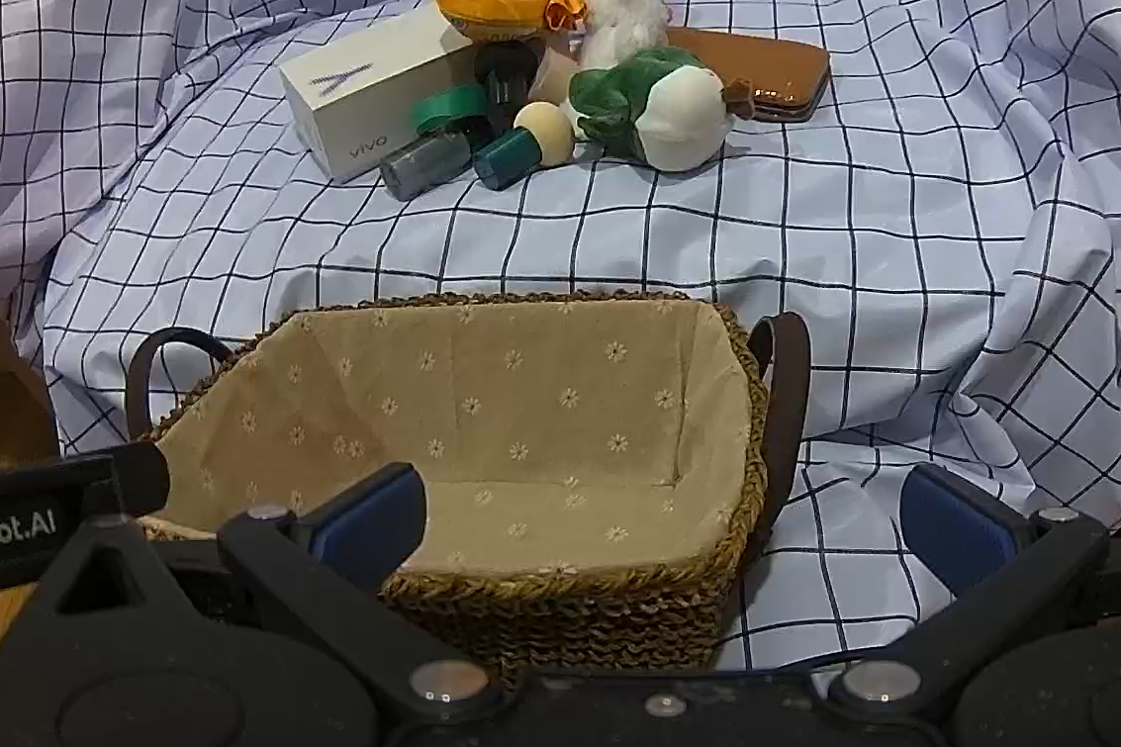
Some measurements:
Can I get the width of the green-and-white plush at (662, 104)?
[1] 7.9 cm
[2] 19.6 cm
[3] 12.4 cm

1

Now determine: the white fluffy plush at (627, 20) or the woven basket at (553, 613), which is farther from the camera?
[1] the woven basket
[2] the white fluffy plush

2

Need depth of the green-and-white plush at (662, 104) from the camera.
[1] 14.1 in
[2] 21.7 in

1

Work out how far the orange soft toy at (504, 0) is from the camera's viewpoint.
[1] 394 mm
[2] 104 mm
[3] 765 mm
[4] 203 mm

1

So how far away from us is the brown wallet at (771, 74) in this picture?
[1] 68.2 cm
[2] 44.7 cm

2

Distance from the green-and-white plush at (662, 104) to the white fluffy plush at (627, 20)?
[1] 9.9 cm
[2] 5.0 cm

1

